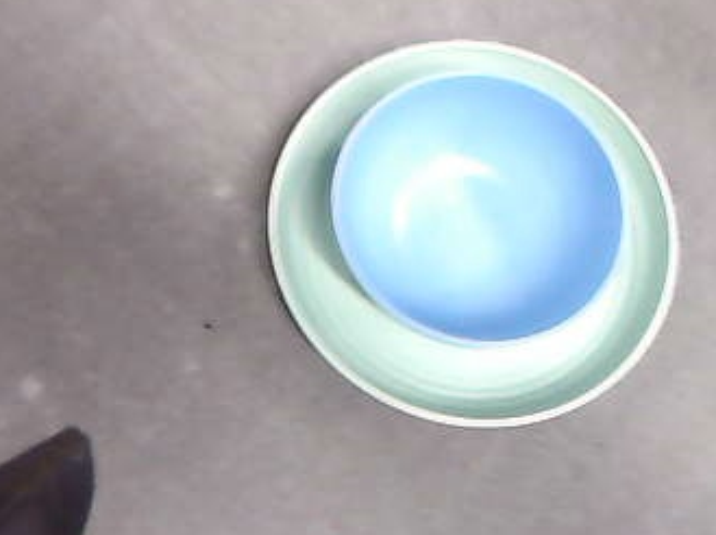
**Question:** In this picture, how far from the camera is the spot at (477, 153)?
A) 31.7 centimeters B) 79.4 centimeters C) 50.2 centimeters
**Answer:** C

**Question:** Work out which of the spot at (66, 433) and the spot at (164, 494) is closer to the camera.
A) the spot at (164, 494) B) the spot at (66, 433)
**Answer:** B

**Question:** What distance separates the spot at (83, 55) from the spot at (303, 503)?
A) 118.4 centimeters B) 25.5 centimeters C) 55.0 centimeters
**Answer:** B

